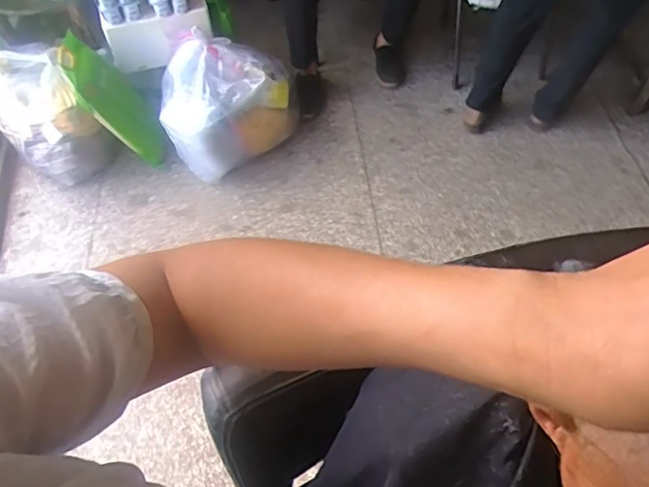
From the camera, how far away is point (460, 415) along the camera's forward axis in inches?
18.72

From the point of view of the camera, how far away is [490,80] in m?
1.97

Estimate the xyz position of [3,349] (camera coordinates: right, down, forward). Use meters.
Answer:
(-0.135, 0.044, 0.231)

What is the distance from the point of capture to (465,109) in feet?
6.90

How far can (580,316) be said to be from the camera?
20.8 cm

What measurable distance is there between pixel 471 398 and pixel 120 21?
164.6 centimetres

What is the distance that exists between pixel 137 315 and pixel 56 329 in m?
0.04

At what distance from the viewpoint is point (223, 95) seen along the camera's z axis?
1.62 metres

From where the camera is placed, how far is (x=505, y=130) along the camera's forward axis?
1.99 metres

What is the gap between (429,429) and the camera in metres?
0.49

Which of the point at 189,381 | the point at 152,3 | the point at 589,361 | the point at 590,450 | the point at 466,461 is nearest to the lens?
the point at 589,361

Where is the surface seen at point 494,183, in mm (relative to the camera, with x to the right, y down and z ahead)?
(565, -200, 1845)

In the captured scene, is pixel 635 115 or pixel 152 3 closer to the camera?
pixel 152 3

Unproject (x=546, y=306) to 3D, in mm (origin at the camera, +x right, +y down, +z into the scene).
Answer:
(85, 24, 214)

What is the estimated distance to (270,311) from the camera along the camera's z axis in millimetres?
269

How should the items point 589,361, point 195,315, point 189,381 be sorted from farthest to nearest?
point 189,381, point 195,315, point 589,361

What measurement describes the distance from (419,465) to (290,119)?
1600 millimetres

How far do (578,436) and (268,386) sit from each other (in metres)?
0.31

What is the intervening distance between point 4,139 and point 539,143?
68.48 inches

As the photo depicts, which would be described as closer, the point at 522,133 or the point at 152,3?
the point at 152,3

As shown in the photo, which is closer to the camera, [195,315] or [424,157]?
[195,315]

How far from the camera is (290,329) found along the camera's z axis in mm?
265

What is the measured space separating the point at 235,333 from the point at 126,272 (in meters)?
0.08
